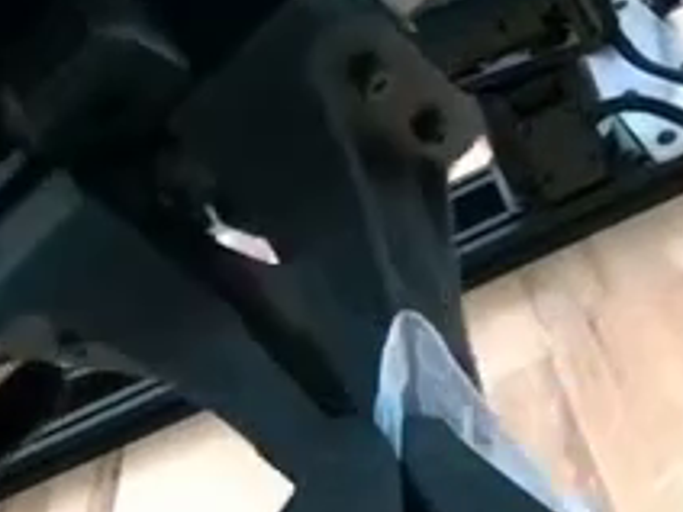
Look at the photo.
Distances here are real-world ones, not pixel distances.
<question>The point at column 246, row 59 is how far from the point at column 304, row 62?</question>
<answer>About 0.8cm apart.</answer>
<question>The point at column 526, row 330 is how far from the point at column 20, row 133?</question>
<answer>About 33.7cm apart.</answer>
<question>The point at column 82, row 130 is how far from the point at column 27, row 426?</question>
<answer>About 7.9cm apart.</answer>
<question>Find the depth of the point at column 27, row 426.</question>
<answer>Somewhere near 20.6cm.</answer>
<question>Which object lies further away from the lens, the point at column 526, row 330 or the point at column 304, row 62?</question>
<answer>The point at column 526, row 330 is further.</answer>
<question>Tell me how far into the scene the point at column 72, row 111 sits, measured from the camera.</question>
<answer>I'd estimate 15.0cm.</answer>
